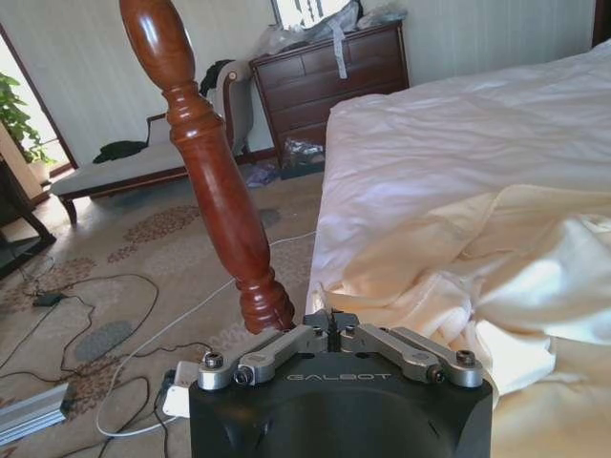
Query: If you stretched a string from the spot at pixel (43, 310) straight to the spot at pixel (366, 27), how long would it be?
(A) 2.82 m
(B) 1.31 m
(C) 1.92 m
Result: A
Query: If you stretched a string from the spot at pixel (83, 269) straight to the spot at pixel (239, 117), how long would it be?
(A) 1.59 m
(B) 2.44 m
Result: A
Query: If you stretched a string from the spot at pixel (68, 118) straight to the spot at pixel (266, 79), how long would it be?
(A) 1.28 m
(B) 2.15 m
Result: B
Query: Can you tell how far the spot at pixel (266, 79) is from the camera?
(A) 1.78 m
(B) 2.95 m
Result: B
Query: the depth at the spot at pixel (366, 27)?
(A) 2.80 m
(B) 1.30 m
Result: A
